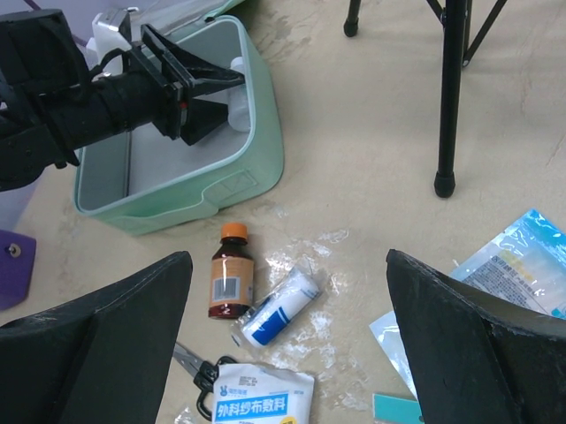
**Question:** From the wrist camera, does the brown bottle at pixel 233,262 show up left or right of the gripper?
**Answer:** left

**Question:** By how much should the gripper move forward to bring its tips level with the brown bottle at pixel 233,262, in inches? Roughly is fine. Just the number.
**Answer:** 4

